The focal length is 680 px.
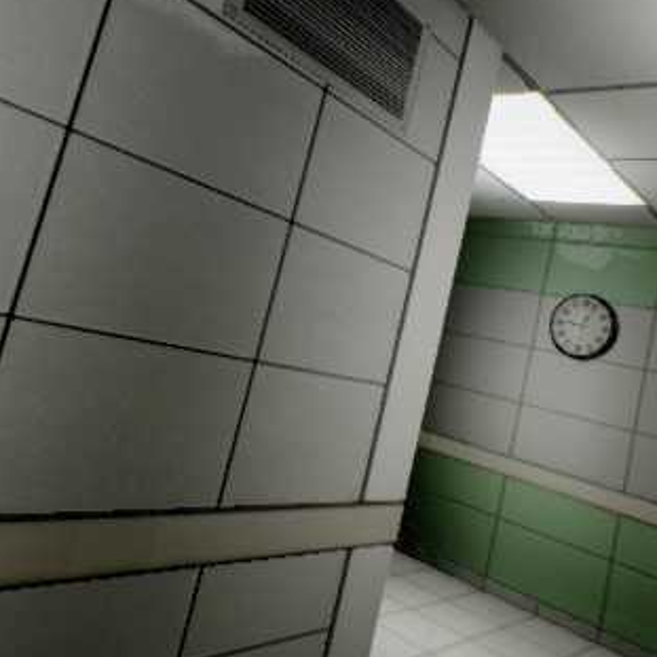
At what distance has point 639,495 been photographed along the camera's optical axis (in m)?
5.26

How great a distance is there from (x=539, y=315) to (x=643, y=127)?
2655 millimetres

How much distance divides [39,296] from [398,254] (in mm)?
1463

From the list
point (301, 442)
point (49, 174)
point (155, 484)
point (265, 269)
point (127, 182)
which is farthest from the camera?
point (301, 442)

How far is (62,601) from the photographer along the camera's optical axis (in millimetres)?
1958

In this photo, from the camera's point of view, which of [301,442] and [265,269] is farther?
[301,442]

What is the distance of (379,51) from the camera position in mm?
2476

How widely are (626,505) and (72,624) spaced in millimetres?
4471

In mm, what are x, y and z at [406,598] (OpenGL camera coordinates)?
(614, -2010, -5357)

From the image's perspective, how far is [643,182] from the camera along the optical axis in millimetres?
4426

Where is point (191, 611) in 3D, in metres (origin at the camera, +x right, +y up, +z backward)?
(-0.43, -0.88, -2.30)

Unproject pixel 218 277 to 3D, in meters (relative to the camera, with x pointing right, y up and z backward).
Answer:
(-0.34, 0.17, -2.13)

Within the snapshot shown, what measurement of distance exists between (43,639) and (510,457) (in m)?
4.65

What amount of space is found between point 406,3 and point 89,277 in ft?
5.41

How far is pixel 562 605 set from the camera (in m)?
5.53

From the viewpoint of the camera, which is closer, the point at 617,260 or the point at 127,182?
the point at 127,182

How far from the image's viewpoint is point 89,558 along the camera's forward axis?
1.94m

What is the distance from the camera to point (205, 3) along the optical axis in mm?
1919

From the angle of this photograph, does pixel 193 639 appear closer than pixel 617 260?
Yes

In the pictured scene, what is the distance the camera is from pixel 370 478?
284 centimetres

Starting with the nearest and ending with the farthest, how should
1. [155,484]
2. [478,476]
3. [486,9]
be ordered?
[155,484]
[486,9]
[478,476]

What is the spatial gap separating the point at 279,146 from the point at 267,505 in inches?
48.1

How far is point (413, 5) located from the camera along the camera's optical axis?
102 inches
